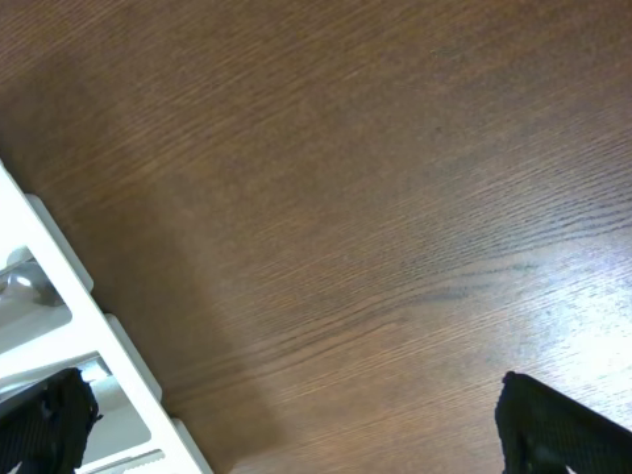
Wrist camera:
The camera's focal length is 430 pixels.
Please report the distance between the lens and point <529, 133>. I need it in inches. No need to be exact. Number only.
11
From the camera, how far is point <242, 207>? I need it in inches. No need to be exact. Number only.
12
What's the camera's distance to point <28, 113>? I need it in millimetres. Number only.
300
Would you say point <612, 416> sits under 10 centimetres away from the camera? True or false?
false
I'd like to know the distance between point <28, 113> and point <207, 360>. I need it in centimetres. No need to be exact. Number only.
23
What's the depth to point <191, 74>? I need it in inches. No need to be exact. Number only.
11
